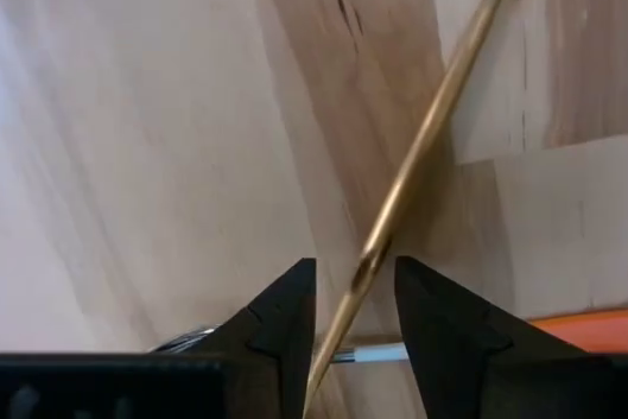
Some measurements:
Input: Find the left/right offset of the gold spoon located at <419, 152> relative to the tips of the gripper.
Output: Right by 1.5 cm
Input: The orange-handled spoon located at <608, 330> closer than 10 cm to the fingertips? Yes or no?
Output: Yes
